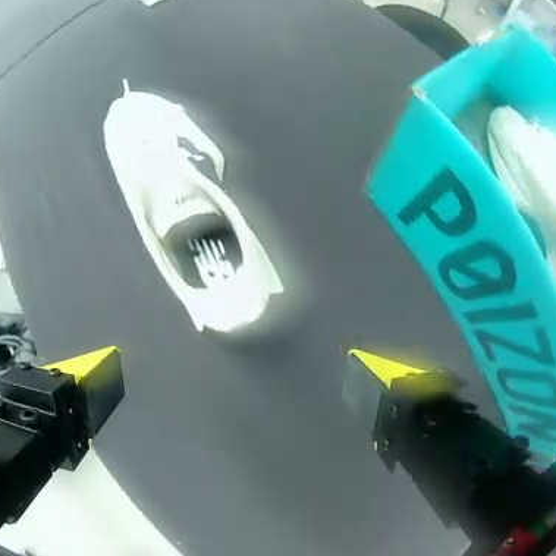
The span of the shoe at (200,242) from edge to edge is 76 millimetres.
